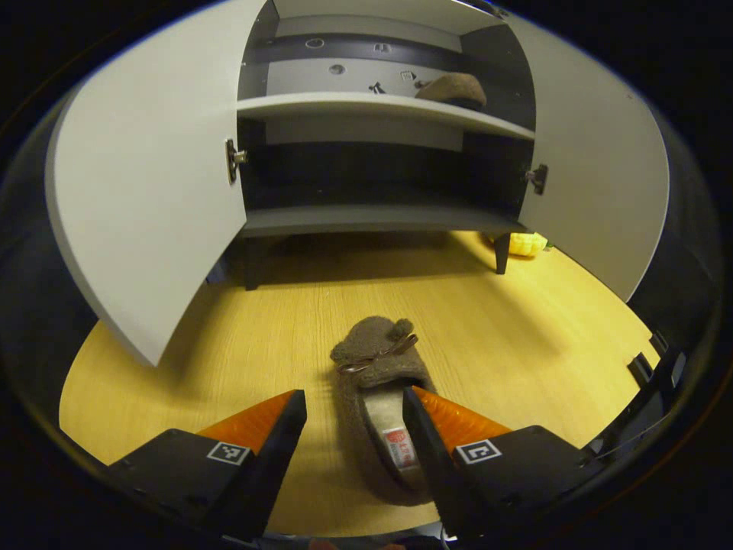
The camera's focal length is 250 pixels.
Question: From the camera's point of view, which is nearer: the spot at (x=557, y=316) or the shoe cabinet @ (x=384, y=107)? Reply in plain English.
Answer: The nearer to the camera, of the spot at (x=557, y=316) and the shoe cabinet @ (x=384, y=107), is the shoe cabinet @ (x=384, y=107).

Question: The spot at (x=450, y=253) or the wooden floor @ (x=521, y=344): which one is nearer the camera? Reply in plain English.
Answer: Of the spot at (x=450, y=253) and the wooden floor @ (x=521, y=344), the shallower in depth is the wooden floor @ (x=521, y=344).

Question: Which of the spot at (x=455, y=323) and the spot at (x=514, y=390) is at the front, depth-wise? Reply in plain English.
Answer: Of the spot at (x=455, y=323) and the spot at (x=514, y=390), the lower depth value goes to the spot at (x=514, y=390).

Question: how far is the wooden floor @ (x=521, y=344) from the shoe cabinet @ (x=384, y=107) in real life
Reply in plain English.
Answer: The vector from the shoe cabinet @ (x=384, y=107) to the wooden floor @ (x=521, y=344) has a length of 43.5 centimeters.

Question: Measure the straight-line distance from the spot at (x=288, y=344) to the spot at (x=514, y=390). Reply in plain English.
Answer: distance from the spot at (x=288, y=344) to the spot at (x=514, y=390) is roughly 30.0 centimeters

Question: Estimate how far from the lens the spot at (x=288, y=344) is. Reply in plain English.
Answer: The spot at (x=288, y=344) sits 29.1 centimeters from the camera.

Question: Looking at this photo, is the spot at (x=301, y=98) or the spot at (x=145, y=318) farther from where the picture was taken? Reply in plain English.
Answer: Of the pair the spot at (x=301, y=98) and the spot at (x=145, y=318), the one farther out is the spot at (x=301, y=98).

